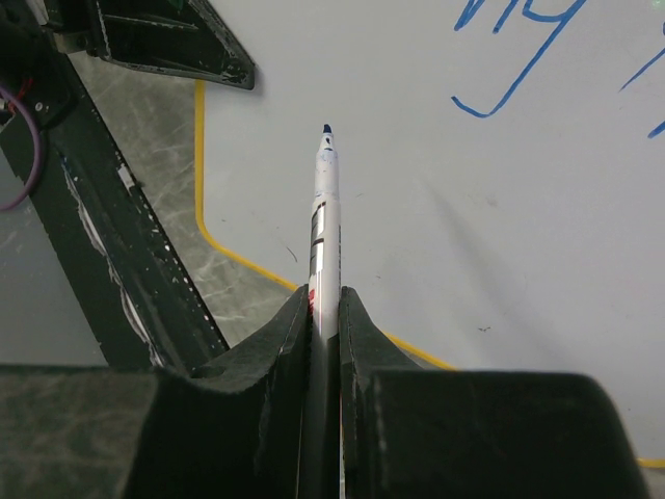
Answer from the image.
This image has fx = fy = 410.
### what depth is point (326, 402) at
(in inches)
4

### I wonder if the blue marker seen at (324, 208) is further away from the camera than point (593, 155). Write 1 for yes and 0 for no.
0

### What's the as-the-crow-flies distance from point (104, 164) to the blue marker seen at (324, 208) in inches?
15

